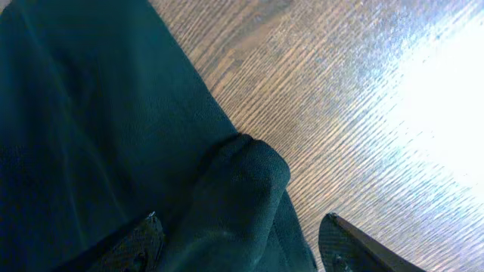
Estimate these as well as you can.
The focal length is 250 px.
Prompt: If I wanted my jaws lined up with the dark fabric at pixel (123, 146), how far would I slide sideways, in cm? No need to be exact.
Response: left: 8

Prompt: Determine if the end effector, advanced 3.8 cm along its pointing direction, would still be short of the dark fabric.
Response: Yes

